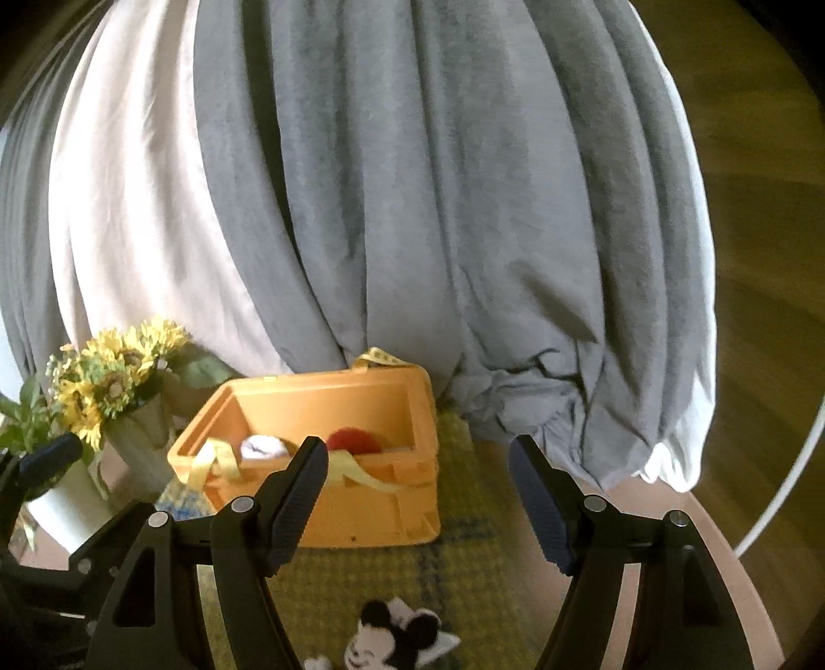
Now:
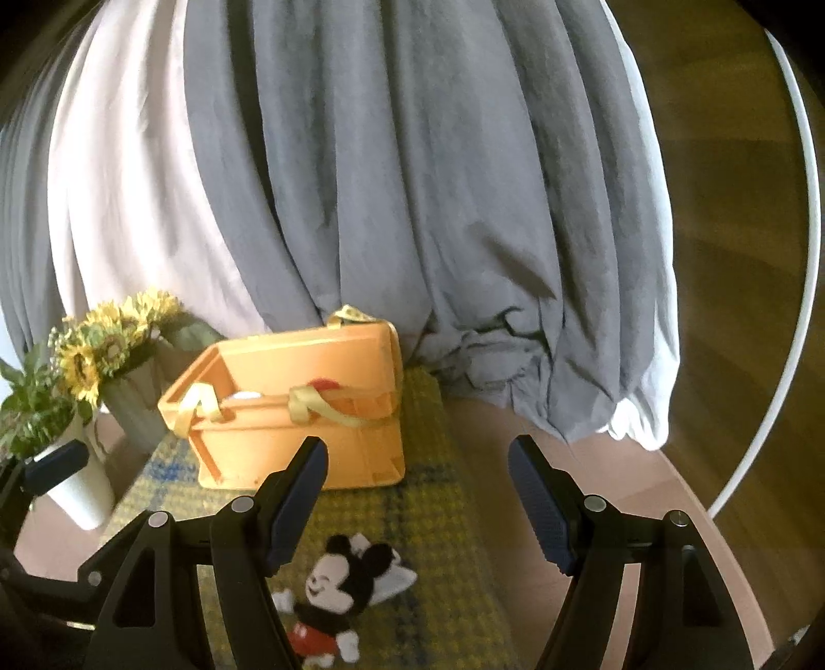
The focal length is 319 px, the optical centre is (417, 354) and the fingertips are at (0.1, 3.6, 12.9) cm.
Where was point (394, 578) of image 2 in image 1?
[437, 644]
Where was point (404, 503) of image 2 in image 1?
[440, 561]
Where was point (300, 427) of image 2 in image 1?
[331, 488]
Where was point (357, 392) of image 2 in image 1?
[395, 455]
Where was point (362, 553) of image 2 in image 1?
[405, 624]
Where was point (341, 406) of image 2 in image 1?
[380, 473]
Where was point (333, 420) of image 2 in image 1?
[370, 486]
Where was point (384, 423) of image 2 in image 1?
[424, 486]
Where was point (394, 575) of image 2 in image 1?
[439, 643]
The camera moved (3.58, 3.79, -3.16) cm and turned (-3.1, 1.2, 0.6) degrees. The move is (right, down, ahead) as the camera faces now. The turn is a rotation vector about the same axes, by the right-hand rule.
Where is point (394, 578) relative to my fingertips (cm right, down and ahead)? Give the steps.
Match in image 1: (437, 644)
Lens distortion: too large to triangulate
Depth by eye ≈ 23.0 cm
Right of the camera ≈ -2.1 cm
Down from the camera ≈ 19.8 cm
Offset = (right, down, depth) − fingertips = (-2.1, 19.8, 23.0) − (0.1, 3.6, 12.9) = (-2.2, 16.2, 10.1) cm
Would the fingertips close on that exact spot? no
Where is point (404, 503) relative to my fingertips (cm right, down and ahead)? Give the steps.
Match in image 1: (440, 561)
Lens distortion: too large to triangulate
Depth by eye ≈ 33.4 cm
Right of the camera ≈ -1.5 cm
Down from the camera ≈ 16.9 cm
Offset = (right, down, depth) − fingertips = (-1.5, 16.9, 33.4) − (0.1, 3.6, 12.9) = (-1.6, 13.3, 20.5) cm
Would the fingertips close on that exact spot? no
